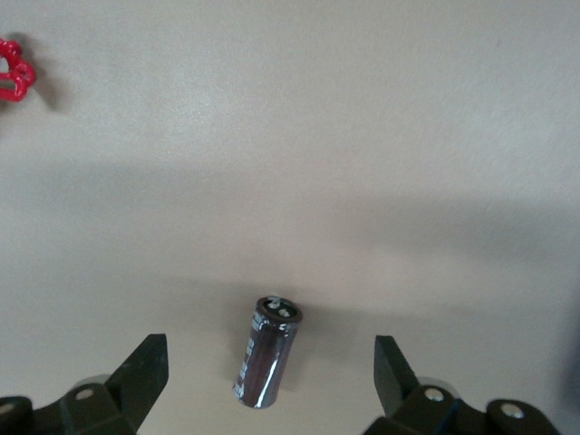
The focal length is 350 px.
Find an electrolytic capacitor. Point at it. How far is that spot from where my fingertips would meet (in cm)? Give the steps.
Where the fingertips would meet: pixel (270, 354), depth ≈ 16.4 cm
Electrolytic capacitor: pixel (265, 352), depth ≈ 20.2 cm
Forward = object depth - fingertip depth = 20.2 - 16.4 = 3.8 cm
Right of the fingertips ≈ -0.5 cm
Down from the fingertips ≈ 1.4 cm
Total distance = sqrt(forward^2 + right^2 + down^2) = sqrt(3.8^2 + (-0.5)^2 + 1.4^2) = 4.1 cm
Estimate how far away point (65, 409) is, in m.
0.10
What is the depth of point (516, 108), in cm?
19.2
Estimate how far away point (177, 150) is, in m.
0.22
